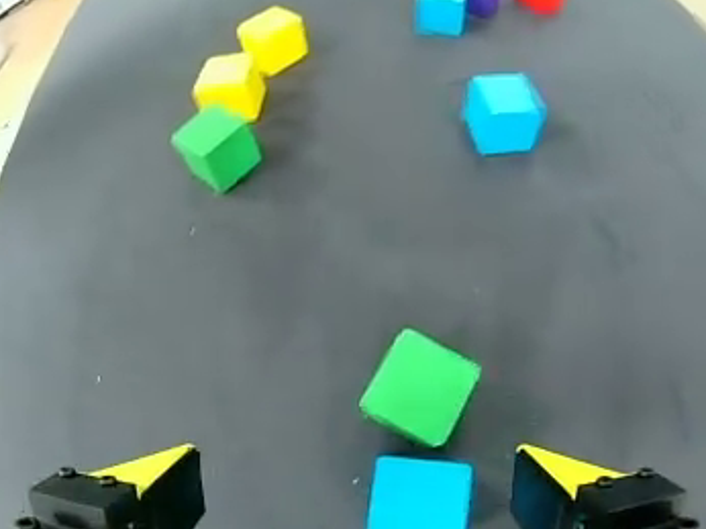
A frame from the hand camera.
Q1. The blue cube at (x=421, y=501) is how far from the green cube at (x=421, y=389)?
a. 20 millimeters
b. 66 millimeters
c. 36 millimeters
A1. c.

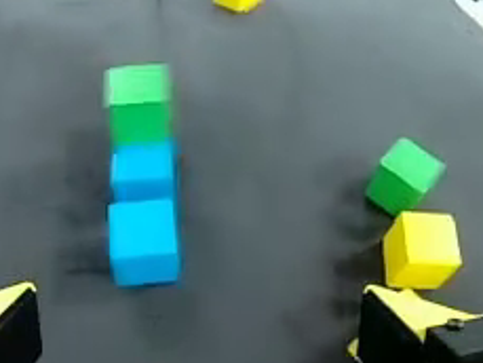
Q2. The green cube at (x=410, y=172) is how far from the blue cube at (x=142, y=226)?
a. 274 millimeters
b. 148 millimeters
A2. b.

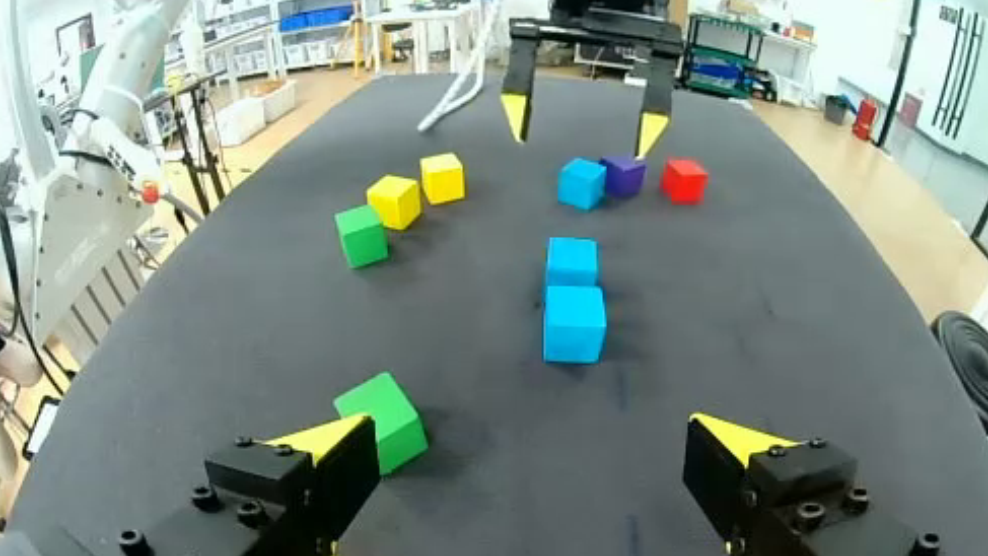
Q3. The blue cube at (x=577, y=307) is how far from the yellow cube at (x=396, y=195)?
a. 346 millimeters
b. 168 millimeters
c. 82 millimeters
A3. b.

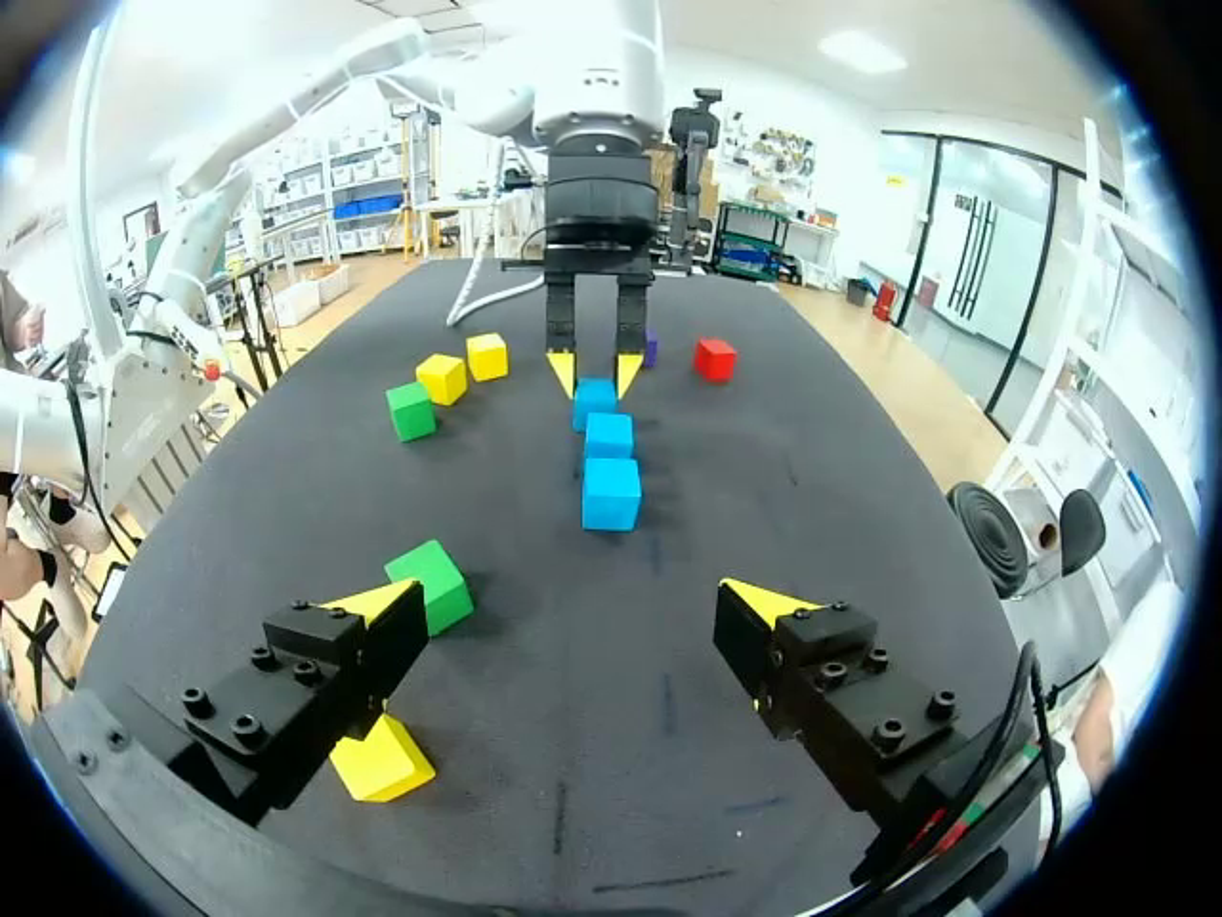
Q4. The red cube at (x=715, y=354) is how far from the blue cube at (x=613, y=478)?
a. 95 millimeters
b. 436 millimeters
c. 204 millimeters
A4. c.

